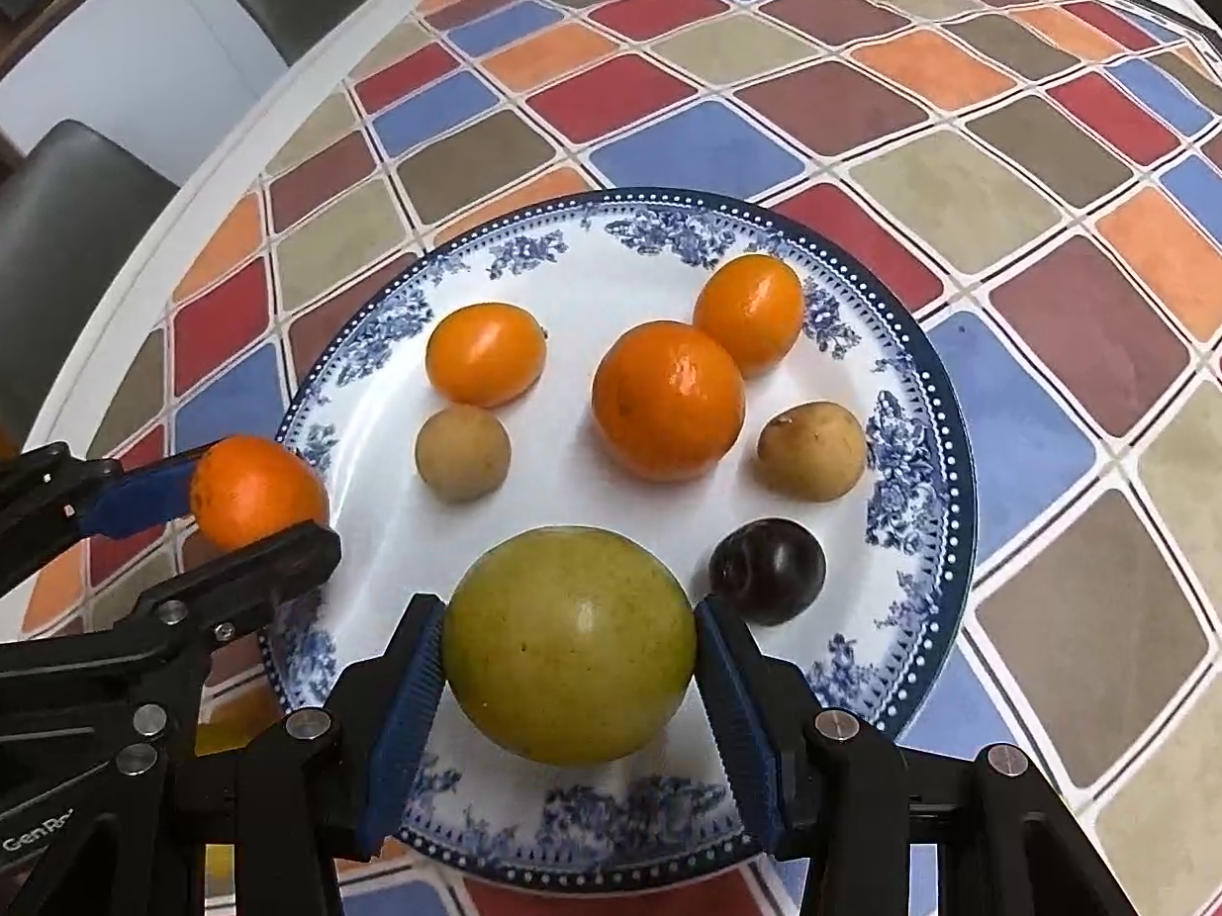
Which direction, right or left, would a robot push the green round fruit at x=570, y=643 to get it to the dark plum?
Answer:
right
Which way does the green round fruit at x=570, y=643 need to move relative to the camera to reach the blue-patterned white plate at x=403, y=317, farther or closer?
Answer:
farther
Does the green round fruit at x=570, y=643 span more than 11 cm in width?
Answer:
Nope.
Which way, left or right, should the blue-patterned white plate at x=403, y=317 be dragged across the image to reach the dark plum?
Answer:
right
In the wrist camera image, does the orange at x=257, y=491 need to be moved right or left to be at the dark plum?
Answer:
right
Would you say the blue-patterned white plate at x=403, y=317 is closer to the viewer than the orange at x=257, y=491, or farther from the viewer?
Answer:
farther
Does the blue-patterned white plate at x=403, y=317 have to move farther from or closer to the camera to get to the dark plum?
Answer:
closer
